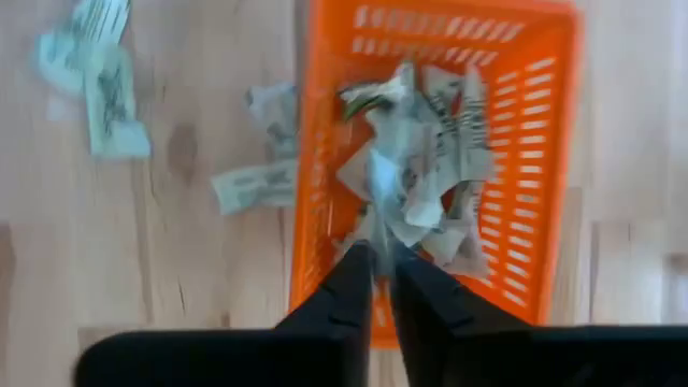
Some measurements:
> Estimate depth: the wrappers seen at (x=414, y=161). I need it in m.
0.189 m
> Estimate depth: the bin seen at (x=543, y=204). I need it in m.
0.155 m
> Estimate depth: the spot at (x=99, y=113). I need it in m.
0.192 m
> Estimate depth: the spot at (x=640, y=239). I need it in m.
0.211 m
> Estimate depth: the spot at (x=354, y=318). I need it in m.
0.061 m
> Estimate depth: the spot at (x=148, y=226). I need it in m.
0.200 m
